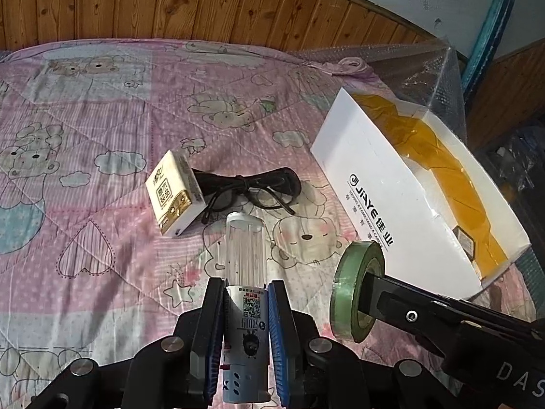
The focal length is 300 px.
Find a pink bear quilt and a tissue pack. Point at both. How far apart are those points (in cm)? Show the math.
Pink bear quilt: at (28, 173), depth ≈ 30.0 cm
Tissue pack: at (174, 200), depth ≈ 28.2 cm
Gap across the image ≈ 20.7 cm
Depth gap = 30.0 - 28.2 = 1.8 cm
Distance = sqrt(gap across the image^2 + depth gap^2) = sqrt(20.7^2 + 1.8^2) = 20.8 cm
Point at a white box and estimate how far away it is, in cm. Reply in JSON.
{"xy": [391, 193], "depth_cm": 30.4}
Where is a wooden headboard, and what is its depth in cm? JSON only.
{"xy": [173, 4], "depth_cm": 51.1}
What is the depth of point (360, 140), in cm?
34.0
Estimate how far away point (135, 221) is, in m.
0.301
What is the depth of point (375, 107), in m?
0.405
